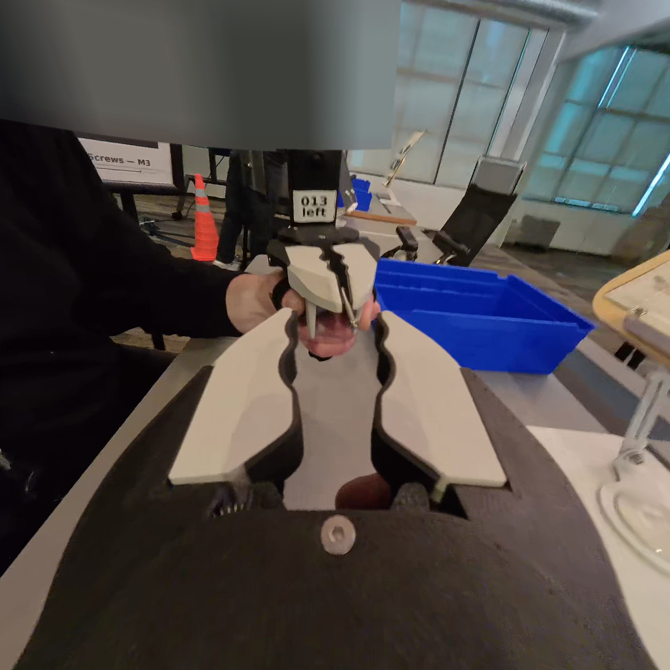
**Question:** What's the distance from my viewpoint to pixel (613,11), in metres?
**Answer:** Close to 3.018 m.

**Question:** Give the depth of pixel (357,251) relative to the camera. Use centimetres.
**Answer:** It's about 22.1 cm away.

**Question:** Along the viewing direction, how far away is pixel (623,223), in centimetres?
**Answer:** Approximately 475.0 cm.

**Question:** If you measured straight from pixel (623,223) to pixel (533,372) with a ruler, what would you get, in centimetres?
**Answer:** About 648.9 cm apart.

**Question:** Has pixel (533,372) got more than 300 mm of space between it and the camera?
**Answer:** yes

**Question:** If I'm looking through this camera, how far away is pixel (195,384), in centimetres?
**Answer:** Pixel (195,384) sits about 8.7 cm away.

